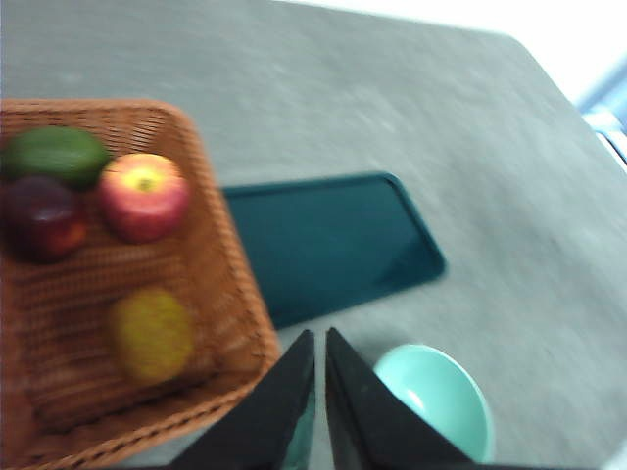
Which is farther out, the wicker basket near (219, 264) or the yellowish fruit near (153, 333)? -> My answer is the wicker basket.
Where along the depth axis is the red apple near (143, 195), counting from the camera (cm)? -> The depth is 35.1 centimetres.
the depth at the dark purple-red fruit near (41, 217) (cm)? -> About 32.0 centimetres from the camera.
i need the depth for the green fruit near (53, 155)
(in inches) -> Depth: 13.8 inches.
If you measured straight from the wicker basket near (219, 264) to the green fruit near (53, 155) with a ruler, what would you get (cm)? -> approx 15.4 centimetres
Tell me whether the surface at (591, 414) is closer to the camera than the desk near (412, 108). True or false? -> True.
